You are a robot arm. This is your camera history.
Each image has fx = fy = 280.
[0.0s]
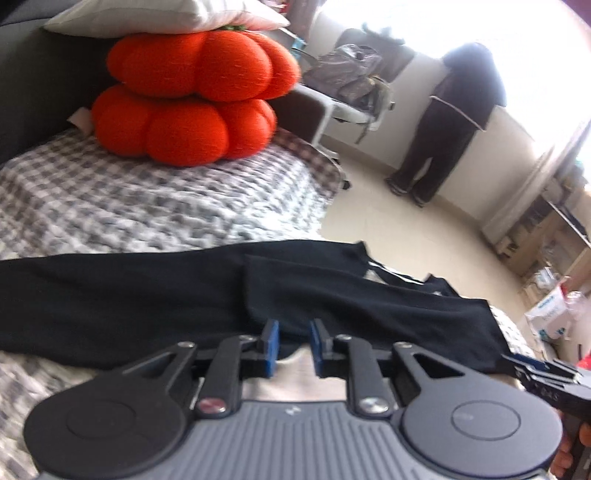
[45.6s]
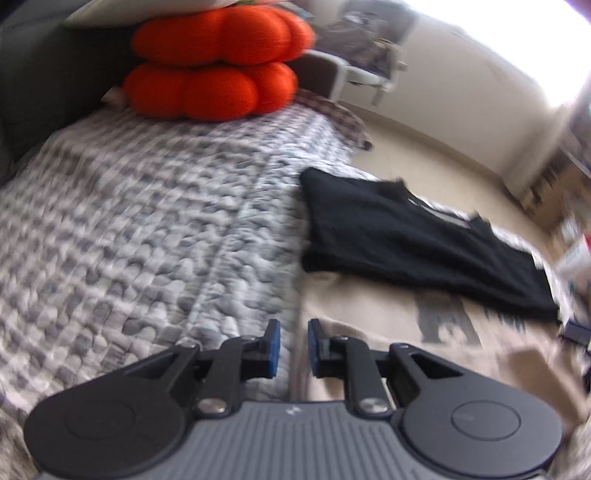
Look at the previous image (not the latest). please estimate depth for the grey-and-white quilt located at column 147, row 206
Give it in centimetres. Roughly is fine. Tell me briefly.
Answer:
Depth: 31 centimetres.
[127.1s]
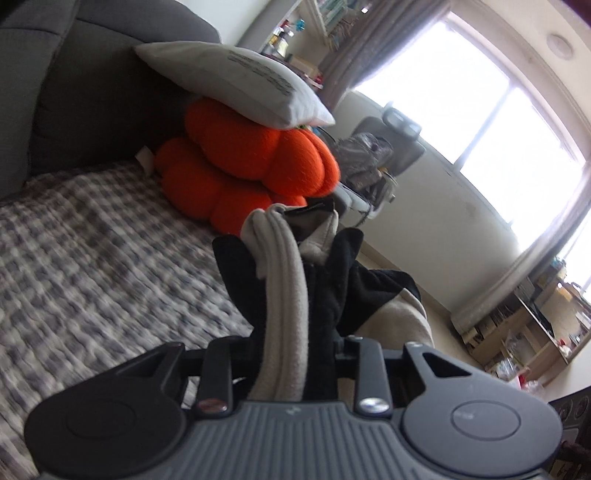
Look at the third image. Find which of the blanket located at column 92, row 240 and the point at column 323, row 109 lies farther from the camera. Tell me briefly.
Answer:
The point at column 323, row 109 is farther.
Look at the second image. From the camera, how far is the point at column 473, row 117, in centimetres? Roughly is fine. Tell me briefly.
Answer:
Somewhere near 169 centimetres.
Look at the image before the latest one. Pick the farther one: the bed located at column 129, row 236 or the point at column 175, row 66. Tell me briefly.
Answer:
The point at column 175, row 66, I'd say.
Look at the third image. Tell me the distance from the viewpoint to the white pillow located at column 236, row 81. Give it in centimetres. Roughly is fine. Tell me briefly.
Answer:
Roughly 38 centimetres from the viewpoint.
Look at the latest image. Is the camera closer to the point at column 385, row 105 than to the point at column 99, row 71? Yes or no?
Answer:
no
